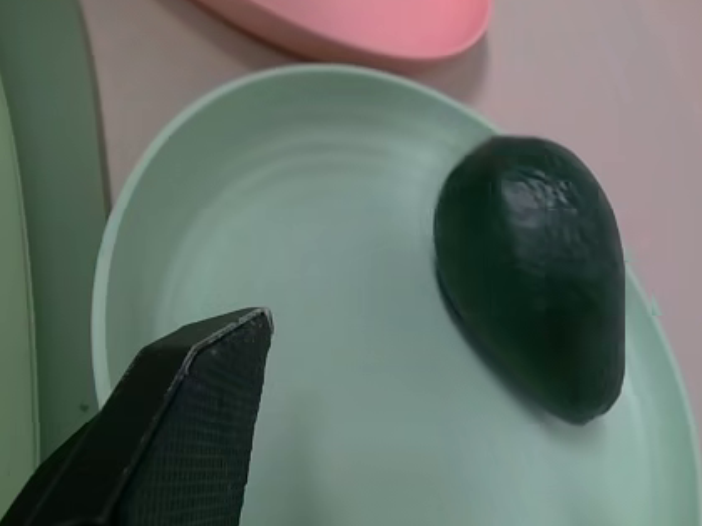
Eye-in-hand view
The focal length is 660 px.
**Question:** Is the pixel column number of the avocado higher than that of the image's centre column?
**Answer:** Yes.

**Question:** If you stood in front of the camera facing into its lens, which hand would be on the side of the avocado: right or left?
**Answer:** Left.

